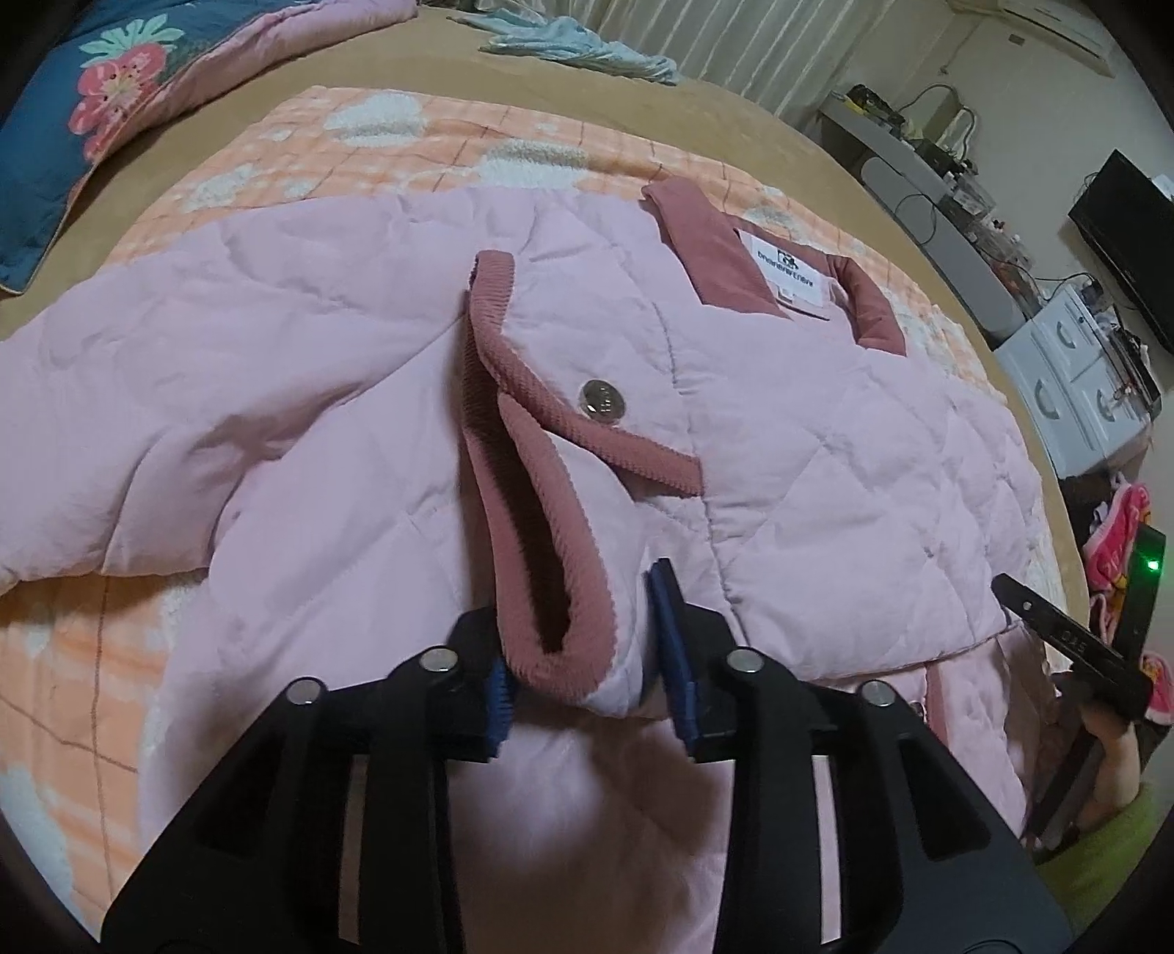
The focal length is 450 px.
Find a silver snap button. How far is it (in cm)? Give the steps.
Location: (602, 402)
Edges: (583, 386), (622, 417)
Apparent size = √((622 − 583)² + (417 − 386)²) = 50 px
Physical size ≈ 1.4 cm
Depth = focal length × physical size / apparent size = 450 × 1.4 / 50 = 12.6 cm
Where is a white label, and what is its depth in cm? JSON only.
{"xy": [789, 276], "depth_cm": 29.0}
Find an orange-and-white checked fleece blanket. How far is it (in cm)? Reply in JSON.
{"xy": [439, 140], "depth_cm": 27.7}
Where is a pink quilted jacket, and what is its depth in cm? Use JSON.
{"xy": [307, 382], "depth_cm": 11.6}
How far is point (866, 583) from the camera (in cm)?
12.2
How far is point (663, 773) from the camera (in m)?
0.099
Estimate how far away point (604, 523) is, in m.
0.098
